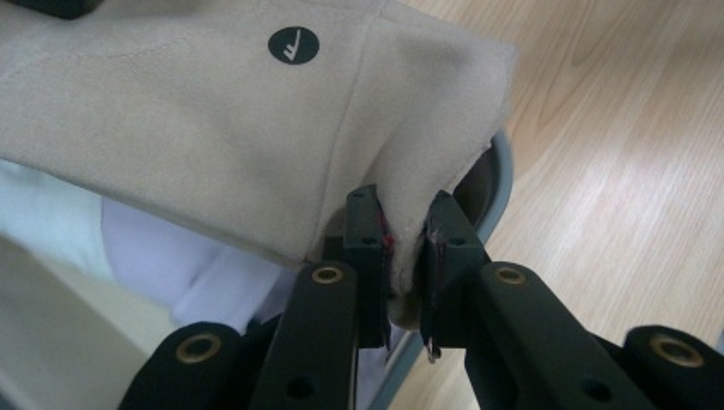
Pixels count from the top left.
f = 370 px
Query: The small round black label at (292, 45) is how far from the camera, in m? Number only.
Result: 0.137
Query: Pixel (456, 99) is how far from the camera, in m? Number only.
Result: 0.115
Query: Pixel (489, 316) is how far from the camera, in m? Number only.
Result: 0.066
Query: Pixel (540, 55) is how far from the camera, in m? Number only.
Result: 0.238
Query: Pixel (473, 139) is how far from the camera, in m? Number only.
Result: 0.108
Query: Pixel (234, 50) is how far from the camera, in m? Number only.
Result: 0.137
